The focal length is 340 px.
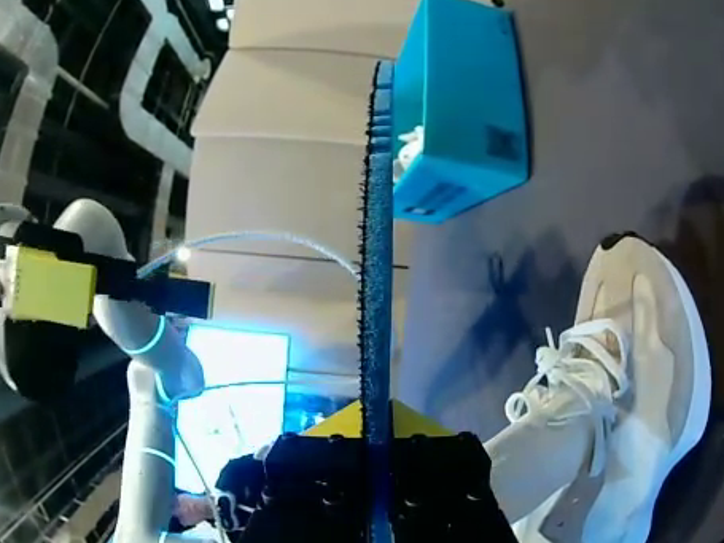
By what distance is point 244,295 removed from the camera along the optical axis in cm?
195.0

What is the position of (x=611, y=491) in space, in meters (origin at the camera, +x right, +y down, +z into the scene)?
(0.136, 0.121, 0.115)

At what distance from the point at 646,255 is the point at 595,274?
1.52 inches

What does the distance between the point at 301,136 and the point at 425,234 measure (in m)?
1.227

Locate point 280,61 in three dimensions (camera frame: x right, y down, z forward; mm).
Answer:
(-551, -1384, 1855)

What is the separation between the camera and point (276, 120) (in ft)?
5.674

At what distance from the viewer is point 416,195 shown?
0.505 metres

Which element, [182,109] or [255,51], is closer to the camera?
[255,51]

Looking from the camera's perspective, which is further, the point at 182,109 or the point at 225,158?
the point at 182,109

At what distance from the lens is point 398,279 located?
6.601ft

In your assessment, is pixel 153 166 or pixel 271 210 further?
pixel 153 166

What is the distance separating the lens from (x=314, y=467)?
71 millimetres

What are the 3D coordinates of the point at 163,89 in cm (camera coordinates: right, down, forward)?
(-361.0, -325.6, 460.0)

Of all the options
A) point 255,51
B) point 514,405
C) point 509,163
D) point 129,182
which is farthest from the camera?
point 129,182

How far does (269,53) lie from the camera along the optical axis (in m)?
1.870

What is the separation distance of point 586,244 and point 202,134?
6.418ft

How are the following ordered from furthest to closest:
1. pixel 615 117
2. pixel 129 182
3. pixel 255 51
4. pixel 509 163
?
pixel 129 182, pixel 255 51, pixel 509 163, pixel 615 117

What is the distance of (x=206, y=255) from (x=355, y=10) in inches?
72.71

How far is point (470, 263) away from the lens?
533 millimetres

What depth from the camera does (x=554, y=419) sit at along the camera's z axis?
14.8 centimetres

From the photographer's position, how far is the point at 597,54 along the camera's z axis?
218 mm

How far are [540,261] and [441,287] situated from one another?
1.075 ft

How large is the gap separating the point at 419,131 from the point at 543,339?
364mm
